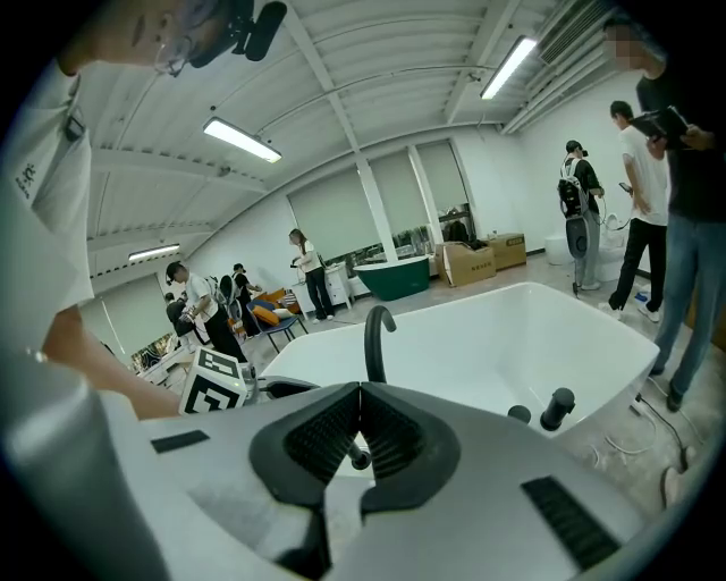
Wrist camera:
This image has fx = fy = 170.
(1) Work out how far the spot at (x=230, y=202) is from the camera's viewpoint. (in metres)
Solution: 2.648
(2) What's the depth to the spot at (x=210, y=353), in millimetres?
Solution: 177
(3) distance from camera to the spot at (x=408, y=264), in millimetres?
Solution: 2431
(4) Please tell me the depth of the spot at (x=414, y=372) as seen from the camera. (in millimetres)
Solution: 915
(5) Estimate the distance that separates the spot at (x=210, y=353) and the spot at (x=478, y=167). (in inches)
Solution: 150.1
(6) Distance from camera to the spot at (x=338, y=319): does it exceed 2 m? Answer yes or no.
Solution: Yes.
